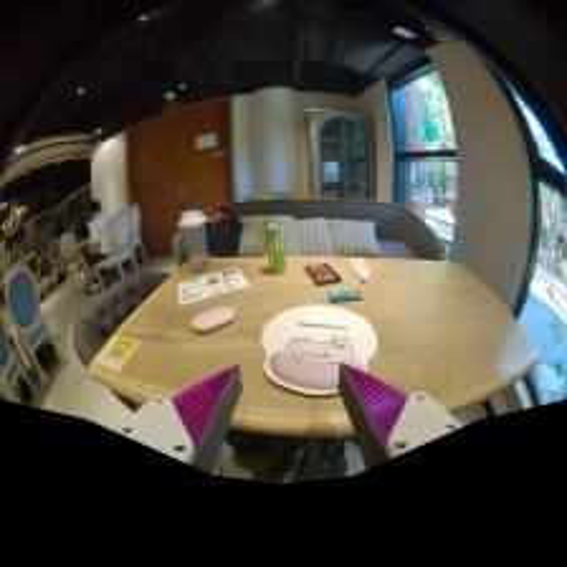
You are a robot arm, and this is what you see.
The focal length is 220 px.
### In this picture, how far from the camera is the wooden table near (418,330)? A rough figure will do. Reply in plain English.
The wooden table near (418,330) sits 410 millimeters from the camera.

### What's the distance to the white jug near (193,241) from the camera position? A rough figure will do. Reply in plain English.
The white jug near (193,241) appears at a camera distance of 695 millimeters.

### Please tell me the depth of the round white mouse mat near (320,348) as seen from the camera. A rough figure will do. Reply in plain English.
Judging by eye, the round white mouse mat near (320,348) is 396 millimeters from the camera.

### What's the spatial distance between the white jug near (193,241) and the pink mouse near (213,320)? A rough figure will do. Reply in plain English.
The Euclidean distance from the white jug near (193,241) to the pink mouse near (213,320) measures 351 millimeters.

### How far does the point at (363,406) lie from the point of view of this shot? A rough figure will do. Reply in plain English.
The point at (363,406) is at a depth of 95 millimeters.

